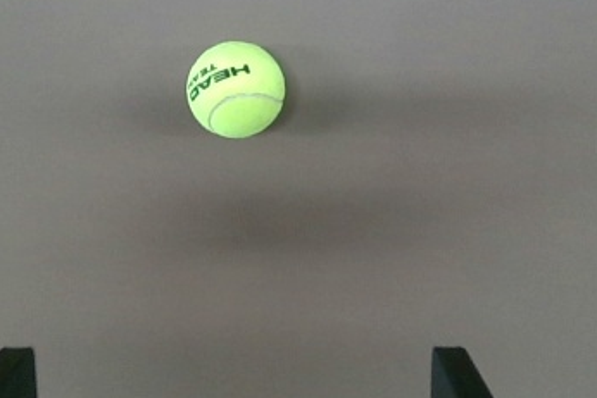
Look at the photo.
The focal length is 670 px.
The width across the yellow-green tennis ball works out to 2.5 in.
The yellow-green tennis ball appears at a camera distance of 17.0 in.
